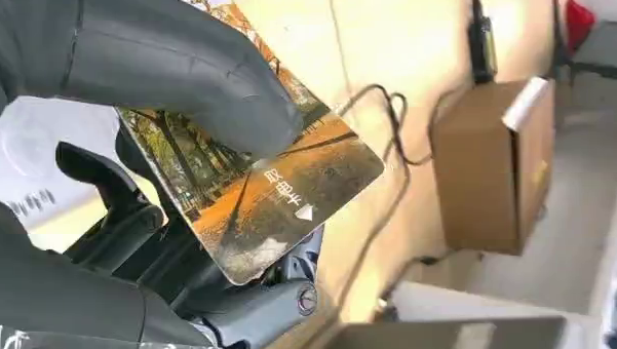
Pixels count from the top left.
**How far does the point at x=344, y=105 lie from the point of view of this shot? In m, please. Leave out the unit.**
0.536

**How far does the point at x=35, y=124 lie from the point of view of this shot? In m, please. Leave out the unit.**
0.258

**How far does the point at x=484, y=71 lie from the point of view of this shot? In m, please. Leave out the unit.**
0.908

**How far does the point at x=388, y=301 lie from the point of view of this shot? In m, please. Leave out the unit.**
0.654

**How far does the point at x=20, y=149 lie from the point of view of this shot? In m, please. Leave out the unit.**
0.251

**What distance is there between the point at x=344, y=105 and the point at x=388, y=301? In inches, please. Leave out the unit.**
12.0

